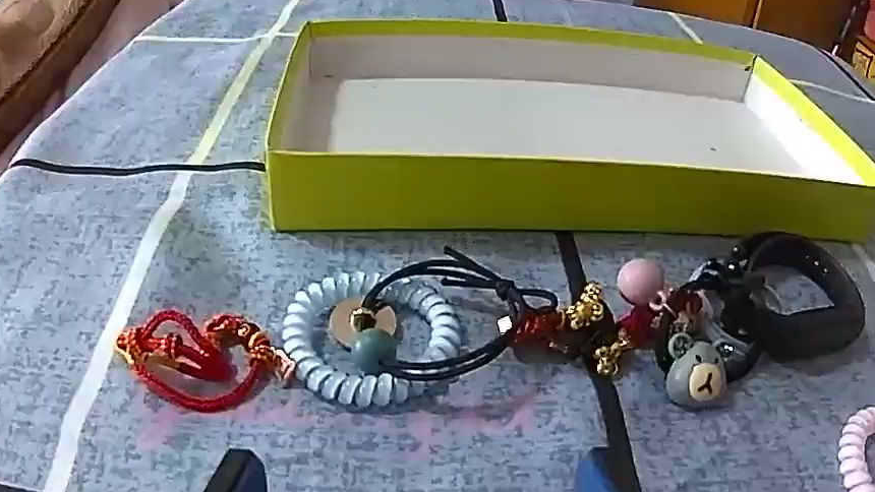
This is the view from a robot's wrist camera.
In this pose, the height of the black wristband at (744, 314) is 2.0 cm.
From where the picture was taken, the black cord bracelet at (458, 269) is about 20.0 cm away.
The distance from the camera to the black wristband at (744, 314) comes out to 18.5 cm.
